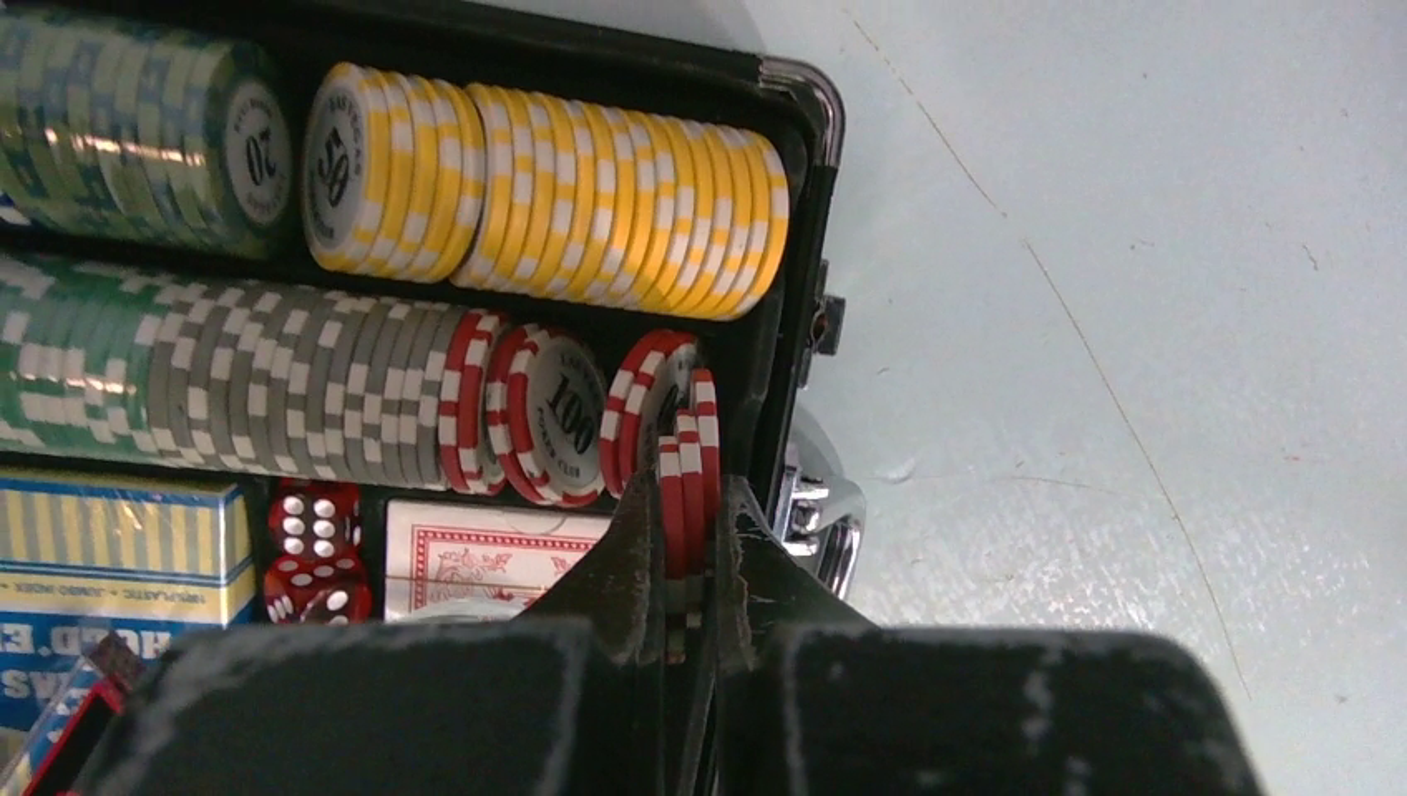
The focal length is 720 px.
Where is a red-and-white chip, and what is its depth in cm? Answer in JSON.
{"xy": [555, 373], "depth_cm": 15.3}
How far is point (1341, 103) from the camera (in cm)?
19.0
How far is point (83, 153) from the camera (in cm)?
11.6
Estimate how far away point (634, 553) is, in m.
0.096
